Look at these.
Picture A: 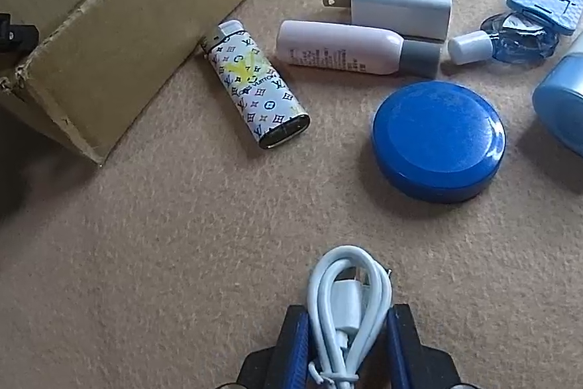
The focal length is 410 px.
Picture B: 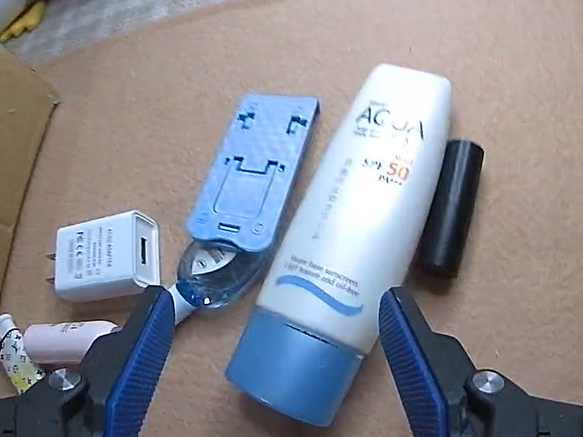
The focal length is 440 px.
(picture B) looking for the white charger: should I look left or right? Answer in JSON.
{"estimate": "left"}
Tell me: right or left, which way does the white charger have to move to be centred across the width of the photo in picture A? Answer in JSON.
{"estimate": "left"}
